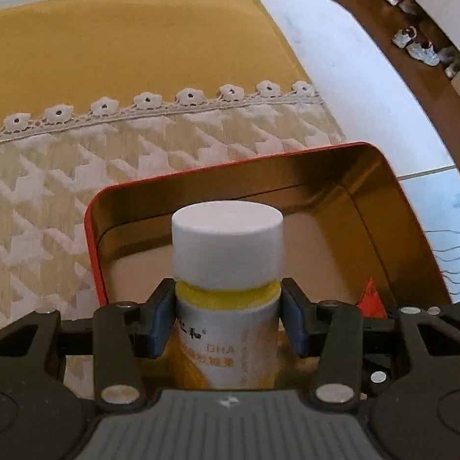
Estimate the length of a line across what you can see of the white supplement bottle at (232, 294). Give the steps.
Actual size ≈ 3.7 cm
Edge pixels: (177, 294), (279, 294)
Apparent size = 279 − 177 = 102 px
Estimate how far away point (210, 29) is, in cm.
32.8
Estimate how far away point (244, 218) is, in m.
0.127
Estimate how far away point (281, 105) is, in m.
0.301
